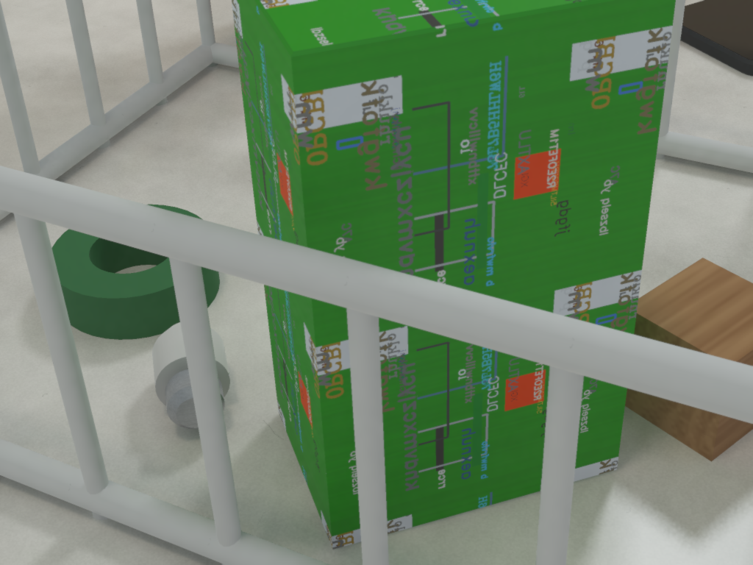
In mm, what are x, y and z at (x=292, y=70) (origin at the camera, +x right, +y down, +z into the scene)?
(-18, -45, 249)

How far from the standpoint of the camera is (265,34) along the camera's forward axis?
26.9 centimetres

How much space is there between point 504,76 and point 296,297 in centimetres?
8.2

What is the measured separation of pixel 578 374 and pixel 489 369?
0.09 metres

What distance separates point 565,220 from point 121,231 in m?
0.11

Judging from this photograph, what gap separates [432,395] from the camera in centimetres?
31.8

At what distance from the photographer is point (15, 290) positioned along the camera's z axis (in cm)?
45.1

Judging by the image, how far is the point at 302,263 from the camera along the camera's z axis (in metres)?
0.25

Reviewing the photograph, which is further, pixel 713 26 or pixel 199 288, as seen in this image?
pixel 713 26

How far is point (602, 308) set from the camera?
1.052 ft

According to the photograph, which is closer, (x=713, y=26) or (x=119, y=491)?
(x=119, y=491)

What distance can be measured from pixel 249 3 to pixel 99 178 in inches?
10.09

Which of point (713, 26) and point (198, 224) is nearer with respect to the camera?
point (198, 224)

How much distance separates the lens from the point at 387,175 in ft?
0.89

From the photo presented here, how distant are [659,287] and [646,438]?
0.05 m

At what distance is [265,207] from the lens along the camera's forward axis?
1.058ft

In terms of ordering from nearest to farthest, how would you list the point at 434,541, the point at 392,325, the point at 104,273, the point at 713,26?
1. the point at 392,325
2. the point at 434,541
3. the point at 104,273
4. the point at 713,26

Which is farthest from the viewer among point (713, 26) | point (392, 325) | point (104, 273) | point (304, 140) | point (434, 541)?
point (713, 26)

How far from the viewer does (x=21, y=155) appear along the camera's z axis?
49.4 centimetres

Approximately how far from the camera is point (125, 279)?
42.2 centimetres

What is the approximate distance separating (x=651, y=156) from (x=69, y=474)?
196 mm

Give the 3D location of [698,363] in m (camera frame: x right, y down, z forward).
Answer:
(0.061, 0.015, 0.221)

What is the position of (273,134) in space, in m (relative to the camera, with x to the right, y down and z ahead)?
(-0.025, -0.037, 0.286)
